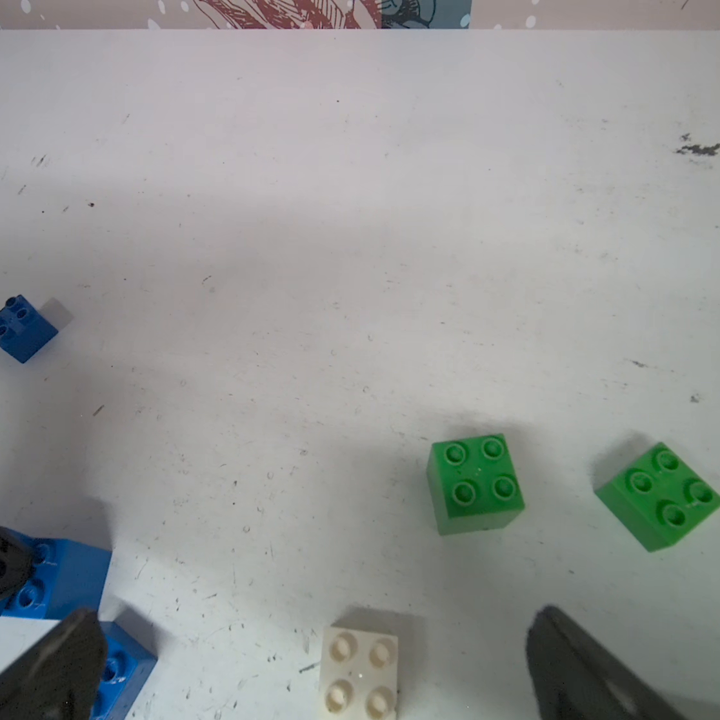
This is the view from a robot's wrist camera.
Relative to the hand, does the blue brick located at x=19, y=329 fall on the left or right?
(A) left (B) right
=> A
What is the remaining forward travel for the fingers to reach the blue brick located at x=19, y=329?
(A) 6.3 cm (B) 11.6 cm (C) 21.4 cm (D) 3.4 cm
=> C
